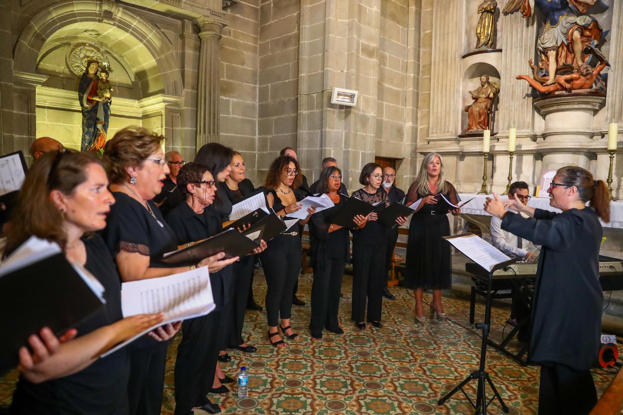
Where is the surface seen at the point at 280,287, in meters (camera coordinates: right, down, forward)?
(-0.27, 0.71, 3.71)

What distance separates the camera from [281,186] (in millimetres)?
3793

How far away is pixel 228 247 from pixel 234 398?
1404mm

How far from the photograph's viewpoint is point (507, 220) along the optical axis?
91.9 inches

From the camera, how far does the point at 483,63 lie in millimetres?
7781

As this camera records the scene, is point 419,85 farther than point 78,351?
Yes

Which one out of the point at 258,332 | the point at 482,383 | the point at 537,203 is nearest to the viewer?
the point at 482,383

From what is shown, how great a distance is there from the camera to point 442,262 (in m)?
4.34

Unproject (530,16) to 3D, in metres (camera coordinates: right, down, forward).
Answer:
(3.69, -3.21, 7.14)

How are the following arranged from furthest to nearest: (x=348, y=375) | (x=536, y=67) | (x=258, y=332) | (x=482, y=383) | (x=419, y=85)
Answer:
(x=419, y=85)
(x=536, y=67)
(x=258, y=332)
(x=348, y=375)
(x=482, y=383)

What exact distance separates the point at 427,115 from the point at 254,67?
3.64m

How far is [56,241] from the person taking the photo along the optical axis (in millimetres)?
1261

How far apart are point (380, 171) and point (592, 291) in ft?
7.24

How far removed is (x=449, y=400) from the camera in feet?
9.42

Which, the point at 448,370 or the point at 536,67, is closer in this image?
the point at 448,370

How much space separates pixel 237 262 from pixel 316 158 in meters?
4.13

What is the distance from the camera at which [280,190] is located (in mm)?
3775

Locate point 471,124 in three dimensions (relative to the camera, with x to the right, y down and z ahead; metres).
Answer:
(3.00, -1.57, 7.95)

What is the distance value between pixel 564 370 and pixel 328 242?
211 centimetres

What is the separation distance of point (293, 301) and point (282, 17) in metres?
5.42

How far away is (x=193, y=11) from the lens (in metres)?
6.79

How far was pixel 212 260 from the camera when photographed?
205cm

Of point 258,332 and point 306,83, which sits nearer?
point 258,332
